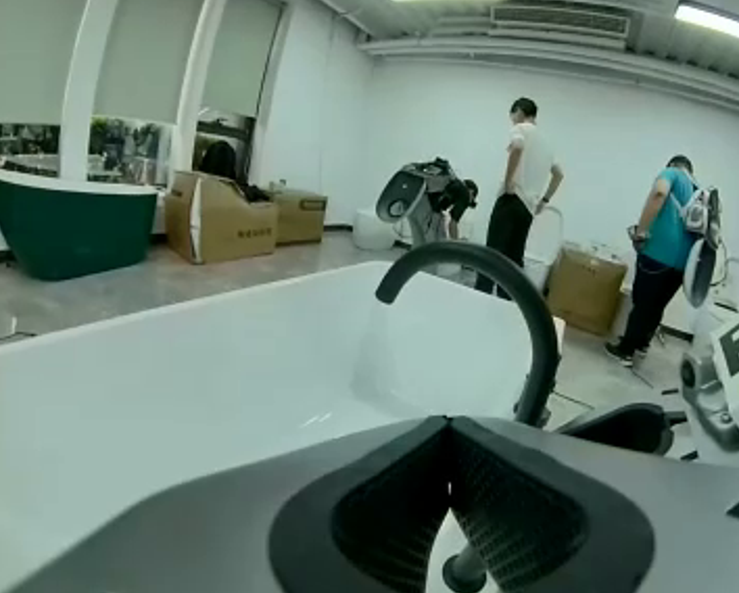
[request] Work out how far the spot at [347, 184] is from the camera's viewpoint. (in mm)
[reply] 4183 millimeters
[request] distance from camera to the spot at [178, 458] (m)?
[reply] 0.671 meters
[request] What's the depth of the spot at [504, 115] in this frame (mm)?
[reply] 2877 millimeters
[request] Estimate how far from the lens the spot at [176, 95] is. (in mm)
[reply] 2342 millimeters
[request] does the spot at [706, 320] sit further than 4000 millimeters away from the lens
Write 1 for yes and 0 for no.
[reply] 0
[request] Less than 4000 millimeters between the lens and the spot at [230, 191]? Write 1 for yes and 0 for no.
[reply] 1
